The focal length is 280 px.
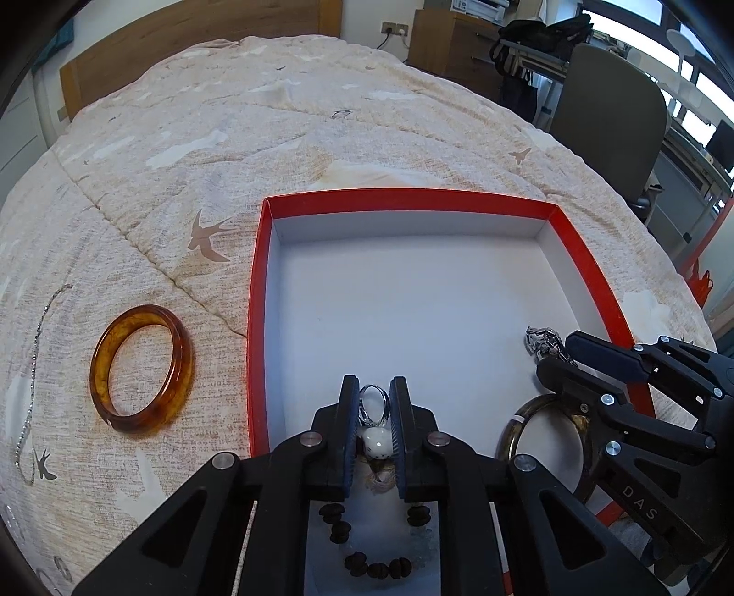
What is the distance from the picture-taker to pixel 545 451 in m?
0.120

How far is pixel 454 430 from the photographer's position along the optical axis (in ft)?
0.407

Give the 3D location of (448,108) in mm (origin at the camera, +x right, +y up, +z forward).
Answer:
(122, 332, 361)

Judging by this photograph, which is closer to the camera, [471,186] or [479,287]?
[479,287]

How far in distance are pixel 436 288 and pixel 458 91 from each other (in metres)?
0.512

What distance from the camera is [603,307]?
14.2 centimetres

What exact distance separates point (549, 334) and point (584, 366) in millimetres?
35

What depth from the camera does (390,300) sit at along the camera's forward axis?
157mm

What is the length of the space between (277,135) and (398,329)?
0.283 meters

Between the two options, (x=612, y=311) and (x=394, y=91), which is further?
(x=394, y=91)

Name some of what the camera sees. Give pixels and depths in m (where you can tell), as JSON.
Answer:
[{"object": "quilted beige bedspread", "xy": [275, 128], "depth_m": 0.286}, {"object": "amber bangle", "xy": [139, 369]}, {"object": "thin silver chain", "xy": [32, 380]}, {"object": "grey chair", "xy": [610, 119]}, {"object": "red box", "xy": [257, 293], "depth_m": 0.116}, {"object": "dark bead bracelet", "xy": [367, 566]}]

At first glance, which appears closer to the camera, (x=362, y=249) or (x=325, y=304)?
(x=325, y=304)

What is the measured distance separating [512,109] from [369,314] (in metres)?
1.592

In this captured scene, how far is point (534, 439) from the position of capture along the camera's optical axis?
12.3cm

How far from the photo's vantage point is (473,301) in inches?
6.42

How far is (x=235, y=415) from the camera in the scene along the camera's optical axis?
0.113 meters

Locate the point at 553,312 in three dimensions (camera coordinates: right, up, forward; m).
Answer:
(0.124, 0.000, 0.166)

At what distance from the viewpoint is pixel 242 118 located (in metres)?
0.308
